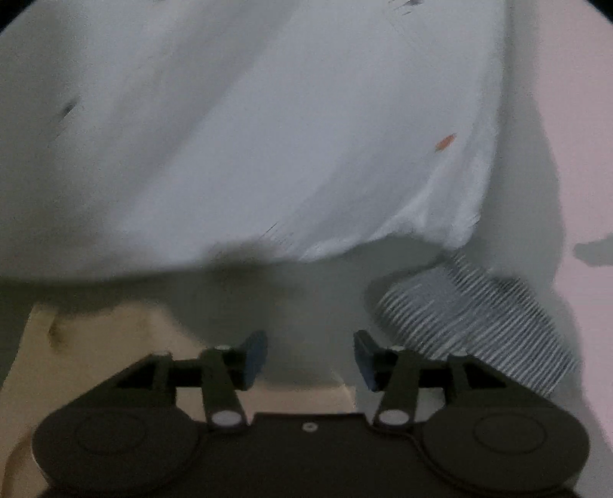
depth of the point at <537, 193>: 31.1 cm
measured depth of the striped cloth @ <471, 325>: 27.8 cm
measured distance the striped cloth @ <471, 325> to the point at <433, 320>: 4.7 cm
